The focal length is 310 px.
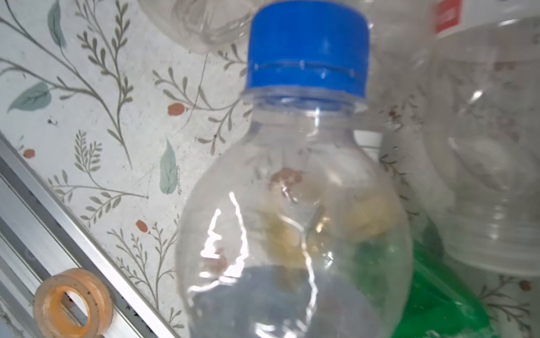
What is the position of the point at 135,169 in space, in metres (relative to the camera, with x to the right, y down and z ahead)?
(-0.083, 0.001, 0.192)

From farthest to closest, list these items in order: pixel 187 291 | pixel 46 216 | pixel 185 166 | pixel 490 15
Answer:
pixel 46 216, pixel 185 166, pixel 490 15, pixel 187 291

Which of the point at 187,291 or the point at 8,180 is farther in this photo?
the point at 8,180

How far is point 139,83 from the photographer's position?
190mm

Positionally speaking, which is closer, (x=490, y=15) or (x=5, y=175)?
(x=490, y=15)

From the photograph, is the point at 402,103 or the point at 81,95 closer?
the point at 402,103

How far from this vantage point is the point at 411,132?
161 millimetres

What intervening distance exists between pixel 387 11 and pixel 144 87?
5.57 inches

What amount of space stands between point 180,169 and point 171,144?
0.015 metres

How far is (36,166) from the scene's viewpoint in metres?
0.205

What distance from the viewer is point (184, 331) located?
0.616 feet

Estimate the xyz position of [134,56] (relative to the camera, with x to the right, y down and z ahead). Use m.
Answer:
(-0.080, -0.061, 0.190)

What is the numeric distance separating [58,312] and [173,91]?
6.20 inches

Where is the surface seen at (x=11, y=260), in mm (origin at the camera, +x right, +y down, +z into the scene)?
(-176, 59, 211)

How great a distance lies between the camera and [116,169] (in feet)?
0.637

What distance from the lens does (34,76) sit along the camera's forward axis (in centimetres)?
20.3

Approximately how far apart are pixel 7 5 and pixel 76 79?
63 mm

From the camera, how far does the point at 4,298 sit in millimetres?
209

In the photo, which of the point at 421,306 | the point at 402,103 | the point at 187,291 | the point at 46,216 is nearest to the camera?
the point at 187,291

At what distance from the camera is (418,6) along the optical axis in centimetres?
16.0

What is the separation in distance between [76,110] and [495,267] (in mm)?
235

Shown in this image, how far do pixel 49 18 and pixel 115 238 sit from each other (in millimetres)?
132

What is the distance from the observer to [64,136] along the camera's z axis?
0.201 meters
